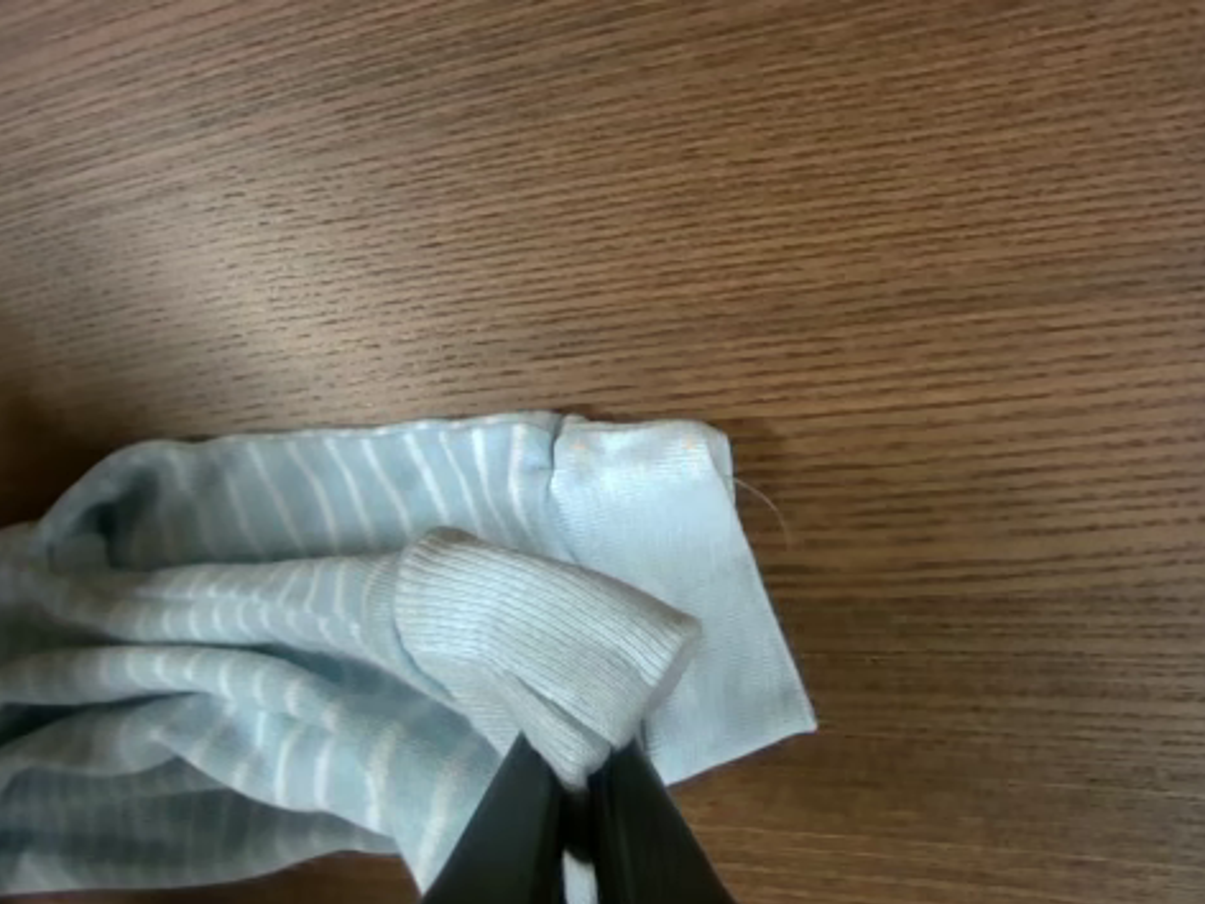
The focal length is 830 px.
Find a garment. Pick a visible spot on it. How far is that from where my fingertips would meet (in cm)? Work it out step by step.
Where the fingertips would meet: pixel (590, 761), depth ≈ 9.5 cm
Garment: pixel (205, 685), depth ≈ 18.7 cm
Ahead = object depth − fingertip depth = 18.7 − 9.5 = 9.2 cm
Right of the fingertips ≈ -8.7 cm
Down from the fingertips ≈ 1.7 cm
Distance = √(ahead² + right² + down²) = √(9.2² + (-8.7)² + 1.7²) = 12.8 cm
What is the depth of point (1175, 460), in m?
0.14
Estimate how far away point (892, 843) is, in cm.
16.4
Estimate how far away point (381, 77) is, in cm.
17.2
